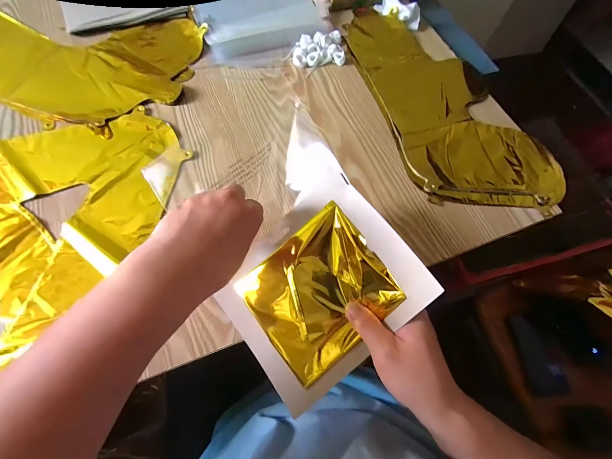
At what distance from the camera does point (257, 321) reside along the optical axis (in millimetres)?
293

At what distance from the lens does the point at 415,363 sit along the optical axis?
0.233m

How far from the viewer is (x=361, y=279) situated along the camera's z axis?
0.276 m

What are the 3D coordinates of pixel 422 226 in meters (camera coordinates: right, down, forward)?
(0.150, -0.004, 0.372)

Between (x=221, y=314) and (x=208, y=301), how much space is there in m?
0.021

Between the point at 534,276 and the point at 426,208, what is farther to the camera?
the point at 534,276

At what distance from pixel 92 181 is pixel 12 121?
16.5 centimetres

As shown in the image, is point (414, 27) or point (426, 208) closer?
point (426, 208)

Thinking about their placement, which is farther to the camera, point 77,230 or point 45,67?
point 45,67

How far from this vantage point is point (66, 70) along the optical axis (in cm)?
44.7

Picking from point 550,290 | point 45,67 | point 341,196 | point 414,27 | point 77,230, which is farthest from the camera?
point 550,290

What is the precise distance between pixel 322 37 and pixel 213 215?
438mm

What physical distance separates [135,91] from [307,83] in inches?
10.32

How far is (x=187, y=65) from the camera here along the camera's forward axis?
465 mm

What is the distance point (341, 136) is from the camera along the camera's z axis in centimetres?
42.5

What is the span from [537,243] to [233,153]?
2.486 ft

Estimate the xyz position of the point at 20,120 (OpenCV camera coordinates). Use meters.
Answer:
(-0.399, -0.152, 0.405)

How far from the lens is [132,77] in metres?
0.448

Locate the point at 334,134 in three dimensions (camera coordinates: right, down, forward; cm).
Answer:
(4.1, -13.9, 42.6)

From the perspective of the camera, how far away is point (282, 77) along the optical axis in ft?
1.546

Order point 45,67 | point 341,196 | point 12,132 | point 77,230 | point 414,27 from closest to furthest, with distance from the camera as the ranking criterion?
point 341,196, point 77,230, point 12,132, point 45,67, point 414,27

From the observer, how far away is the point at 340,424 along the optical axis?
303 millimetres

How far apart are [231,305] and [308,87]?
0.357 m
